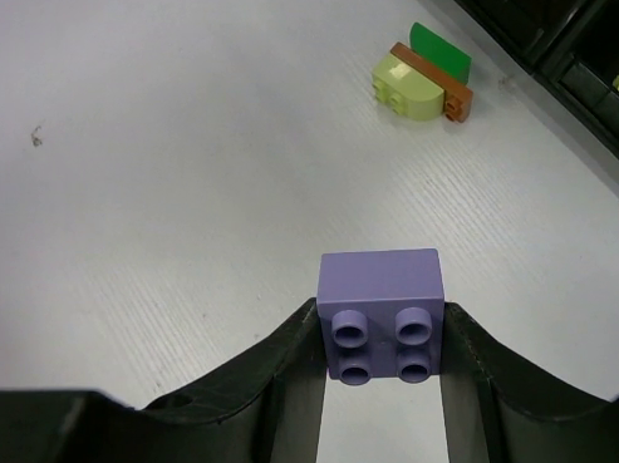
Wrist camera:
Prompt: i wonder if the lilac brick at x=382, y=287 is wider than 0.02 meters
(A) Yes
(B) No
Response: A

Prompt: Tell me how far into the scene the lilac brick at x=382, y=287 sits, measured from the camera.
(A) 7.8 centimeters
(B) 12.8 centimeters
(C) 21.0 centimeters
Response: B

